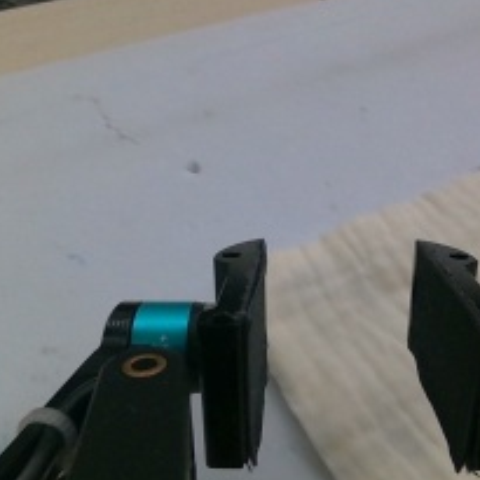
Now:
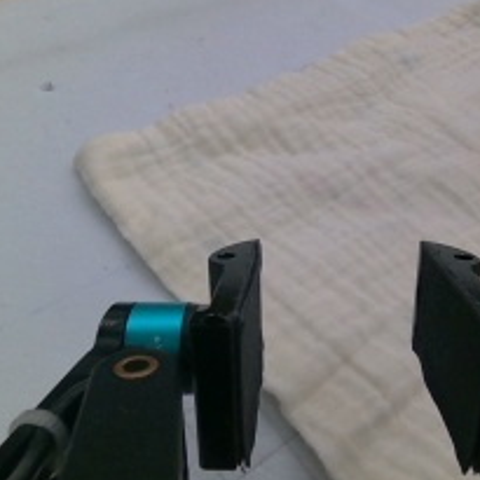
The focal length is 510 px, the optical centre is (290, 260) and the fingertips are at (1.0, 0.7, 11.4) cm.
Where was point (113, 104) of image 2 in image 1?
[268, 198]
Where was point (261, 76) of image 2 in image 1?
[436, 170]
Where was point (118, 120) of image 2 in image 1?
[273, 221]
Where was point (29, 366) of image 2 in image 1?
out of view
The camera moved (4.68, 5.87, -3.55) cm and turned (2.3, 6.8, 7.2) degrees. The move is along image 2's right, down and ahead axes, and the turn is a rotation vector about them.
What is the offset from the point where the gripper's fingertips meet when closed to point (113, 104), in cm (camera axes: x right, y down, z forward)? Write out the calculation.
In image 1: (268, 198)
Lens distortion: small
With the camera's turn undone = (268, 198) rotated by (-2.3, -6.8, -7.2) degrees = (201, 225)
Parallax in y = 225 − 104 = 121 px
Pixels from centre = 225 − 260 = -35 px
Depth = (focal length × move down − pixels from centre × move ahead) / parallax = (510 × 5.87 − (-35) × (-3.55)) / 121 = (2993.7 − 124.25) / 121 = 2869.45 / 121 = 23.7 cm
Right of the camera = (x − centre x) × depth / focal length = (113 − 290) × 23.7 / 510 = -8.2 cm
Down from the camera = (y − centre y) × depth / focal length = (104 − 260) × 23.7 / 510 = -7.2 cm
From the fingertips = (right, down, depth) − fingertips = (-8.2, -7.2, 23.7) − (1.0, 0.7, 11.4) = (-9.2, -7.9, 12.3) cm
If I closed now, would that point be between the fingertips? no
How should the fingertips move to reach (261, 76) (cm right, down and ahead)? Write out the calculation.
In image 1: (436, 170)
Lens distortion: small
With the camera's turn undone = (436, 170) rotated by (-2.3, -6.8, -7.2) degrees = (361, 180)
Parallax in y = 180 − 76 = 104 px
Pixels from centre = 180 − 260 = -80 px
Depth = (focal length × move down − pixels from centre × move ahead) / parallax = (510 × 5.87 − (-80) × (-3.55)) / 104 = (2993.7 − 284) / 104 = 2709.7 / 104 = 26.1 cm
Right of the camera = (x − centre x) × depth / focal length = (261 − 290) × 26.1 / 510 = -1.5 cm
Down from the camera = (y − centre y) × depth / focal length = (76 − 260) × 26.1 / 510 = -9.4 cm
From the fingertips = (right, down, depth) − fingertips = (-1.5, -9.4, 26.1) − (1.0, 0.7, 11.4) = (-2.5, -10.1, 14.7) cm
If I closed now, would that point be between the fingertips? no
